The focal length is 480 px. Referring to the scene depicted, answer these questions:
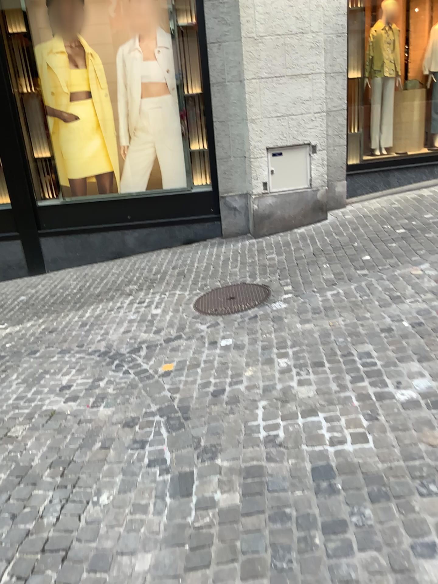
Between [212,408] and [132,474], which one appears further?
[212,408]

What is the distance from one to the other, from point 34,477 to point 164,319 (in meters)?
2.19

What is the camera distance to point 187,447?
8.24 ft

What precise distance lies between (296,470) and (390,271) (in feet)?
8.85

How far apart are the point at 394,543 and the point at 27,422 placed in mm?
2208

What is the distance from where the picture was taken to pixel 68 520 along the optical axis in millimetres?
2098

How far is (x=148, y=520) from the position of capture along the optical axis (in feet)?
6.72

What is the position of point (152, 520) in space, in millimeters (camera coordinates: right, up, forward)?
(-275, -991, 2045)

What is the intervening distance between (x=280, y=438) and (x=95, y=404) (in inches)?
51.5

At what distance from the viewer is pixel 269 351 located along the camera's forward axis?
11.2 feet

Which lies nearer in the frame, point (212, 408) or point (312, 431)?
point (312, 431)

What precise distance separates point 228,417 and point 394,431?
2.90 feet

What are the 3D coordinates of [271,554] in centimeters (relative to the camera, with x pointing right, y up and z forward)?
(20, -98, 177)

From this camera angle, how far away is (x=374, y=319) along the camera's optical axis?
3.52 meters

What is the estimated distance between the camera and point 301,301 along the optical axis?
164 inches

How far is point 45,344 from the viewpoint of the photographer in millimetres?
4387

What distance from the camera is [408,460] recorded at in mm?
2088

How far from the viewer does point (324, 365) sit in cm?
304

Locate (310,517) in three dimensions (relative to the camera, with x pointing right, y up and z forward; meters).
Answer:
(0.36, -0.91, 1.89)

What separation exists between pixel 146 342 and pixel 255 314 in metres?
0.95
